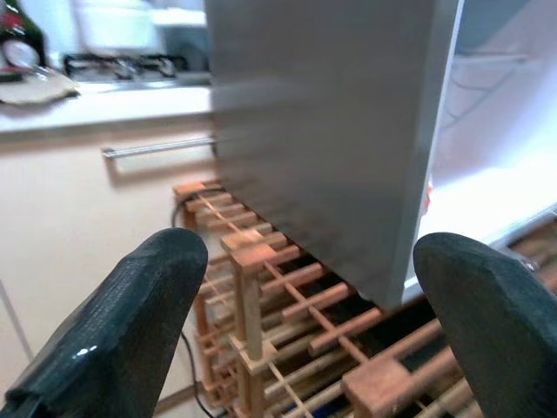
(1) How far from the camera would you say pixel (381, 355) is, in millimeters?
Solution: I'd estimate 315 millimeters.
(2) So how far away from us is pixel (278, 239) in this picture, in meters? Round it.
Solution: Depth: 0.49 meters.
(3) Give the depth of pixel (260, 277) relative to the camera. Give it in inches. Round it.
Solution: 18 inches, roughly.
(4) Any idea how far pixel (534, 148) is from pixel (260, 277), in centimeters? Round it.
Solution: It comes to 48 centimeters.
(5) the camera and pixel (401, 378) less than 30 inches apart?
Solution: yep
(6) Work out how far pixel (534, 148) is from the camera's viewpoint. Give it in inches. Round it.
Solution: The depth is 22 inches.
